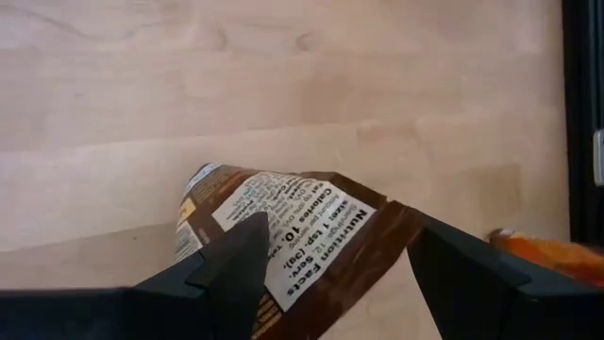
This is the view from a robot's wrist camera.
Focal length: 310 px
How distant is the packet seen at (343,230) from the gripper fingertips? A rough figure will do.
Roughly 16 mm
